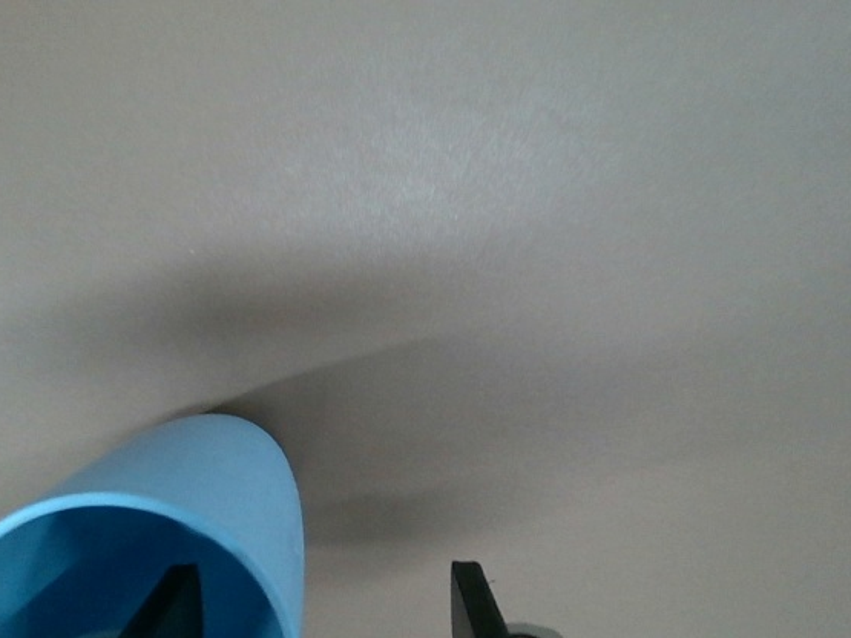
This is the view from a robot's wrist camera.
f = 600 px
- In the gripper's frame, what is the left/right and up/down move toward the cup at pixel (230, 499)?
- 21 mm left, then 31 mm up
